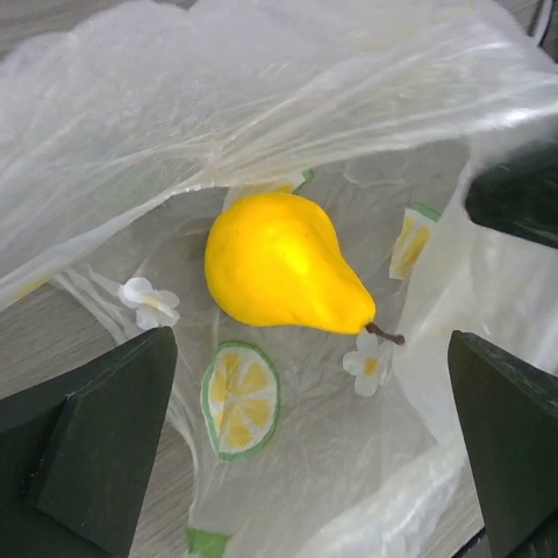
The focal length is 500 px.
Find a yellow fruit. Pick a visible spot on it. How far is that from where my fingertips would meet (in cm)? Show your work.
Where the fingertips would meet: at (308, 342), depth ≈ 14.9 cm
Yellow fruit: at (284, 281), depth ≈ 24.3 cm
Ahead = object depth - fingertip depth = 24.3 - 14.9 = 9.4 cm
Right of the fingertips ≈ -1.4 cm
Down from the fingertips ≈ -1.8 cm
Straight-line distance = √(ahead² + right² + down²) = √(9.4² + (-1.4)² + (-1.8)²) = 9.7 cm
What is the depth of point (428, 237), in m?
0.352
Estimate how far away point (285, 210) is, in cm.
24.8
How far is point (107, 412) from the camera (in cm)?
10.2
